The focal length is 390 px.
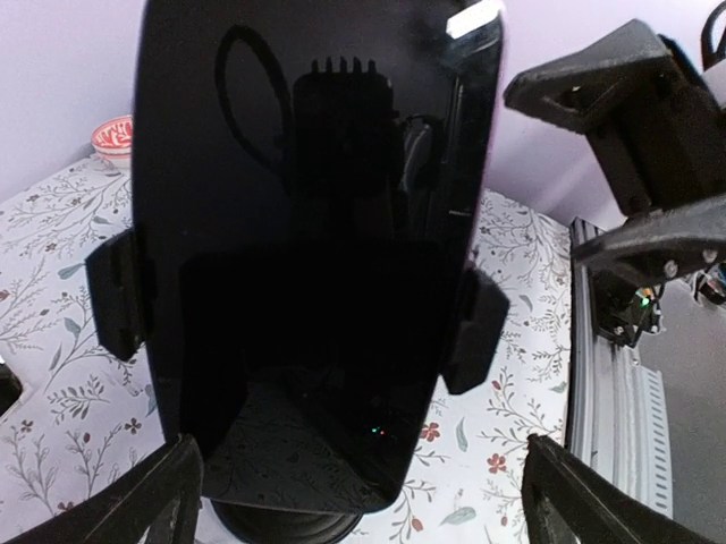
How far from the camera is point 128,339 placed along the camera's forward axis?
0.080 metres

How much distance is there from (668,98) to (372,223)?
0.493ft

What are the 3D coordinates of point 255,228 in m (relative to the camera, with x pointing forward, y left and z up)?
(0.079, 0.022, 0.008)

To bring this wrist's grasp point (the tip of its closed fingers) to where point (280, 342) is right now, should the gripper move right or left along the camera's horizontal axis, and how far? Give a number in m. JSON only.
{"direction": "left", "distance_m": 0.019}

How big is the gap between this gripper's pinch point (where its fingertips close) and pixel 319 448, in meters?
0.019

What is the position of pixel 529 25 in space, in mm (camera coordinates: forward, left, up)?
(502, -275, 391)

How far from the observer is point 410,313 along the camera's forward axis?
3.57 inches

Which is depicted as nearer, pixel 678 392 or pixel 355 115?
pixel 355 115

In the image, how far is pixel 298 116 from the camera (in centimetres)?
7.0

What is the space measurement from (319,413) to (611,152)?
0.566 ft

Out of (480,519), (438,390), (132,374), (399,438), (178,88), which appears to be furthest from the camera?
(438,390)

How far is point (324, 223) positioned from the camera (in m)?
0.079

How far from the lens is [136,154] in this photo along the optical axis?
0.229 feet

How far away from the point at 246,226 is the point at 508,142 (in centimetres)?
65.2

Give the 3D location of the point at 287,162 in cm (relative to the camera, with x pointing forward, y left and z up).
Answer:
(7.4, 1.4, 2.1)

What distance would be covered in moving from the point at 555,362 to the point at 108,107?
704mm

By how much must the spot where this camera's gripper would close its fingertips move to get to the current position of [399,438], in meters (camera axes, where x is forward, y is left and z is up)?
(0.015, -0.012, 0.000)

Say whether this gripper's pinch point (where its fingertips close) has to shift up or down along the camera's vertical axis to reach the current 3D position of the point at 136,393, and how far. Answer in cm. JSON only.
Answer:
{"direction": "down", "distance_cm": 4.5}

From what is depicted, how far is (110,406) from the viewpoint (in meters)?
0.237

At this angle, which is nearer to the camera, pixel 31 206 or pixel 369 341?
pixel 369 341

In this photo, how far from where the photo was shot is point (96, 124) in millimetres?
475

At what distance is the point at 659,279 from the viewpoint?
0.129 metres

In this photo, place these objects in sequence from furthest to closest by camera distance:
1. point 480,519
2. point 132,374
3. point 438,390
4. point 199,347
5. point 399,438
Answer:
1. point 438,390
2. point 132,374
3. point 480,519
4. point 399,438
5. point 199,347

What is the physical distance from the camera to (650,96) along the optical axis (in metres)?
0.128

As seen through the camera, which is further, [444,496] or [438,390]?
[438,390]

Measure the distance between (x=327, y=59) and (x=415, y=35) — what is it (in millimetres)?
18

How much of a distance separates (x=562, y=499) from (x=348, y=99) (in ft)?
0.322
